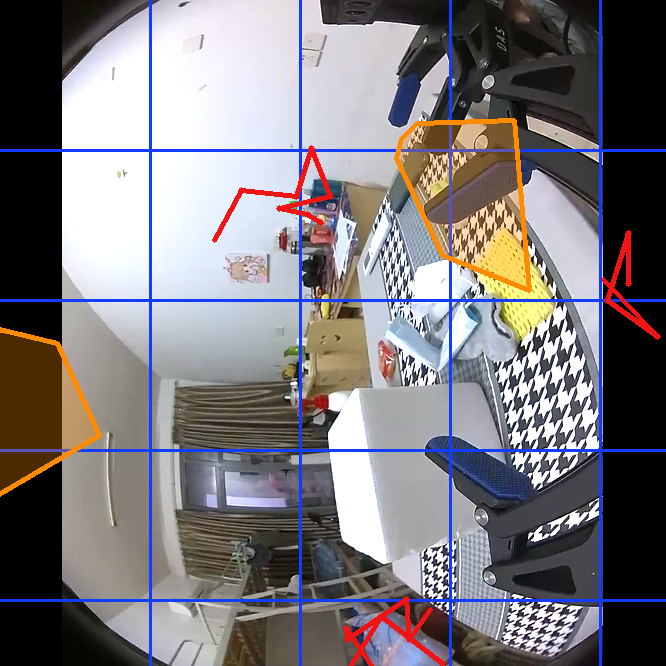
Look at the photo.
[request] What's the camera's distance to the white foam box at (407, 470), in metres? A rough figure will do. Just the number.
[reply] 0.2
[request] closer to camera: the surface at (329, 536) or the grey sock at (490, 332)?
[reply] grey sock at (490, 332)
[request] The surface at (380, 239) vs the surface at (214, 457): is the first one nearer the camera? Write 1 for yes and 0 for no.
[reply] 1
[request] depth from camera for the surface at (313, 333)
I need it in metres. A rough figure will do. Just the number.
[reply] 1.3
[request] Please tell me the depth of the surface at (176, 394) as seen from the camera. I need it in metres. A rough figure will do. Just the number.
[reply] 3.3
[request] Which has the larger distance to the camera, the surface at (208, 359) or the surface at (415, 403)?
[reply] surface at (208, 359)
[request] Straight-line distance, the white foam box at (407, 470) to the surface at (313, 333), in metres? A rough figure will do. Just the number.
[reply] 1.2
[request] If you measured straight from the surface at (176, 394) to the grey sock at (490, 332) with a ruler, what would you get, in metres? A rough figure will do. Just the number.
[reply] 4.4
